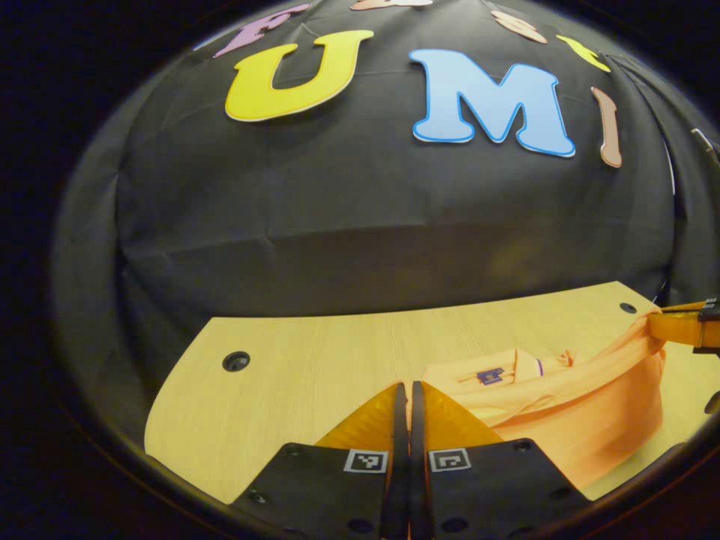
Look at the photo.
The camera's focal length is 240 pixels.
Which has the lower depth value, the spot at x=499, y=318 or the wooden table at x=286, y=375? the wooden table at x=286, y=375
For this image, determine the depth of the black cloth wall at x=393, y=226. 42.1 centimeters
what is distance of the spot at x=593, y=205 to the camera 33.9 centimeters
What is the distance between the camera and the spot at x=394, y=172? 38.7 centimeters
